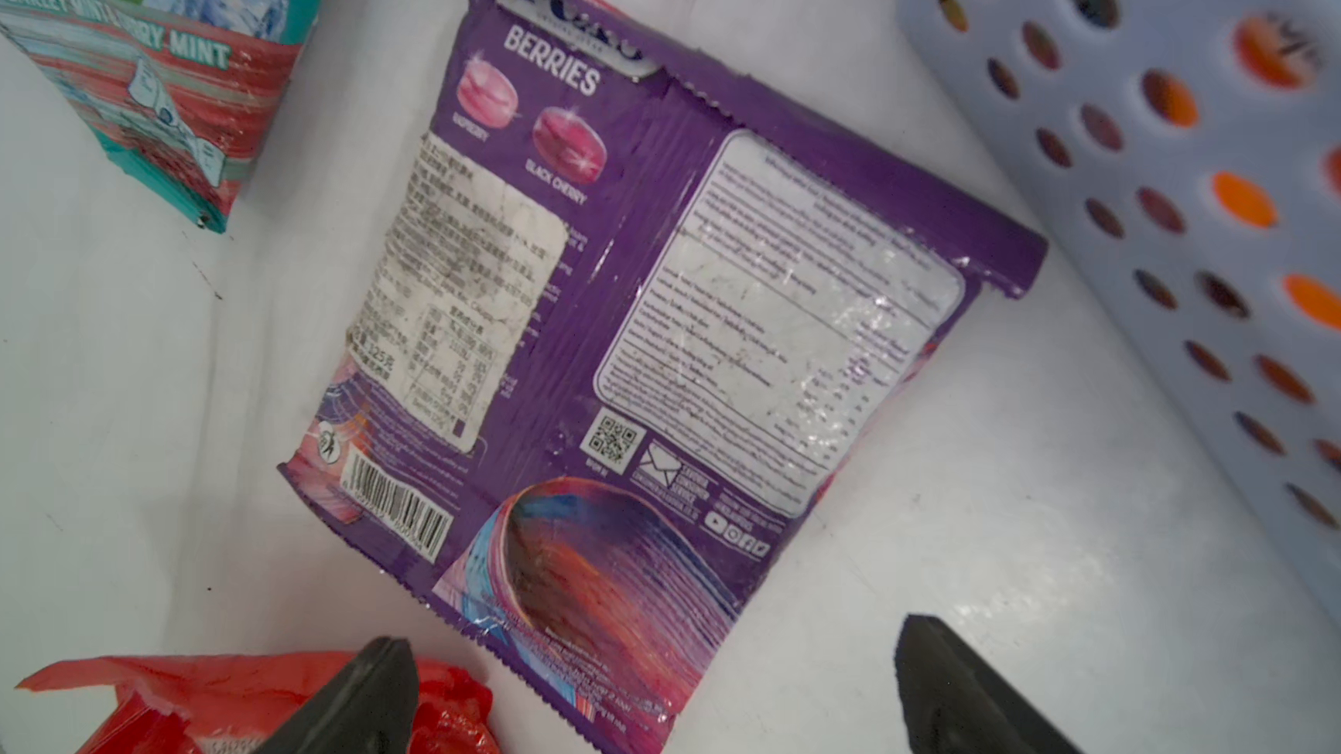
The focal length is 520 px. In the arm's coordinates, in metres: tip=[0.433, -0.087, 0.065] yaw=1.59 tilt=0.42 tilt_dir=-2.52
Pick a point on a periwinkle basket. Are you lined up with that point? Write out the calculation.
Periwinkle basket: at (1143, 134)
Going straight down, the gripper lands at: (650, 587)
Error right in the picture ~ 0.076 m
Error up in the picture ~ 0.082 m
Picture right, in the arm's axes = (cos(yaw), sin(yaw)) = (cos(1.59), sin(1.59)) = (-0.019, 1.000)
Picture up, in the arm's axes = (-sin(yaw), cos(yaw)) = (-1.000, -0.019)
Move = error right * picture right + error up * picture up = 0.076 * (-0.019, 1.000) + 0.082 * (-1.000, -0.019) = (-0.083, 0.074) m
Goal = tip + move = (0.433, -0.087) + (-0.083, 0.074) = (0.350, -0.013) m
Distance to move = sqrt((-0.083)**2 + 0.074**2) = 0.111 m
Lined up (within 0.02 m)? 0.111 >= 0.02, so no
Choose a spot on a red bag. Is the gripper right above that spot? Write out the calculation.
Red bag: at (178, 737)
Going straight down, the gripper lands at: (650, 587)
Error right in the picture ~ -0.127 m
Error up in the picture ~ -0.050 m
Picture right, in the arm's axes = (cos(yaw), sin(yaw)) = (cos(1.59), sin(1.59)) = (-0.019, 1.000)
Picture up, in the arm's axes = (-sin(yaw), cos(yaw)) = (-1.000, -0.019)
Move = error right * picture right + error up * picture up = -0.127 * (-0.019, 1.000) + (-0.050) * (-1.000, -0.019) = (0.052, -0.126) m
Goal = tip + move = (0.433, -0.087) + (0.052, -0.126) = (0.485, -0.213) m
Distance to move = sqrt(0.052**2 + (-0.126)**2) = 0.136 m
Lined up (within 0.02 m)? 0.136 >= 0.02, so no
